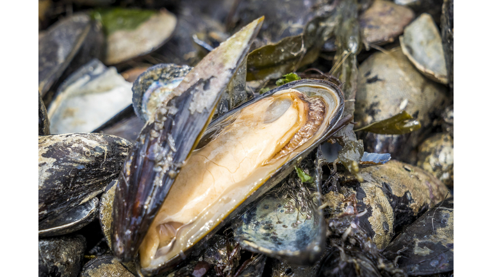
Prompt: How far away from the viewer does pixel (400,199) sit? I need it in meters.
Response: 0.100 meters

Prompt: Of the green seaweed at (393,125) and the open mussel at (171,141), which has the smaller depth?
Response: The open mussel

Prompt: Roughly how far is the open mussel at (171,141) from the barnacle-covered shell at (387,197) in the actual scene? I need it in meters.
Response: 0.063 meters

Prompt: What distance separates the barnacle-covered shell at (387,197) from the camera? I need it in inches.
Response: 3.8 inches

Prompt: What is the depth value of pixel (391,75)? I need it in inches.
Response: 5.1 inches

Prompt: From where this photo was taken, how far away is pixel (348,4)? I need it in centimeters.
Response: 13.9 centimeters

